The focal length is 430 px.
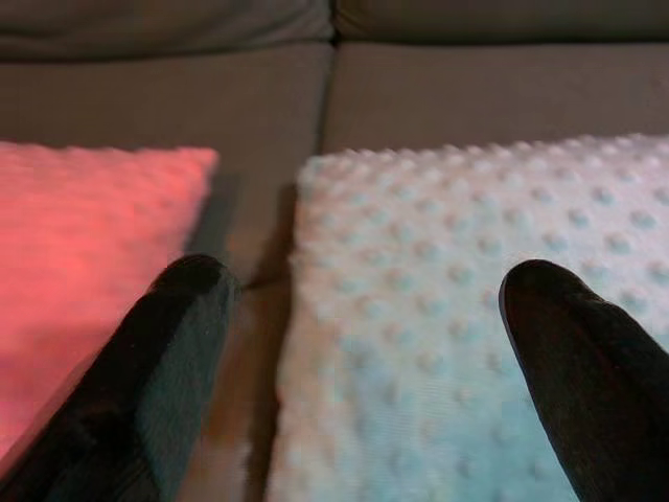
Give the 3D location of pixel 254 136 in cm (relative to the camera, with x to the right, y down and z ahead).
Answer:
(-7.9, -10.8, 39.9)

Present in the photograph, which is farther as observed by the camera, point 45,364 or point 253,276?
point 253,276

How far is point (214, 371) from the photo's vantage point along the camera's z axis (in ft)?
0.301

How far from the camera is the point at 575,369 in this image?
0.074m

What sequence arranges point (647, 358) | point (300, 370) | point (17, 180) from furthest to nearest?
point (17, 180)
point (300, 370)
point (647, 358)

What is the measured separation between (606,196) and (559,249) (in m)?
0.042

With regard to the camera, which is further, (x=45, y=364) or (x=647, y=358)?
(x=45, y=364)

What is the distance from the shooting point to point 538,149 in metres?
0.249

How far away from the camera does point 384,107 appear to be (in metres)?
0.413

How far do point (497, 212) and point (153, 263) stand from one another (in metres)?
0.206

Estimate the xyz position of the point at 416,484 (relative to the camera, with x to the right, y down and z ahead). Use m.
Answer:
(0.031, 0.095, 0.172)

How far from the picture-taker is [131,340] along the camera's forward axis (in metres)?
0.066

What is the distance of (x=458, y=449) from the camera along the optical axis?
0.560ft

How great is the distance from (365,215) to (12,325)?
0.651 ft

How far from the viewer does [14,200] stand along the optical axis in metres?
0.266

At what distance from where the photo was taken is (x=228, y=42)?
1.540 feet

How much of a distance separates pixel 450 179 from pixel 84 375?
0.209m

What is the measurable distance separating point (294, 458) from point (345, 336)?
60mm

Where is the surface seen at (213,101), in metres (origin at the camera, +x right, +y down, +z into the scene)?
(-0.126, -0.151, 0.428)

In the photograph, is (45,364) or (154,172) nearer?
(45,364)

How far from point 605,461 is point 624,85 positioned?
42.6 centimetres

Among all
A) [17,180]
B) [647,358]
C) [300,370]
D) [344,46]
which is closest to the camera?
[647,358]

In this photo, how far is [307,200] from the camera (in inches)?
10.87
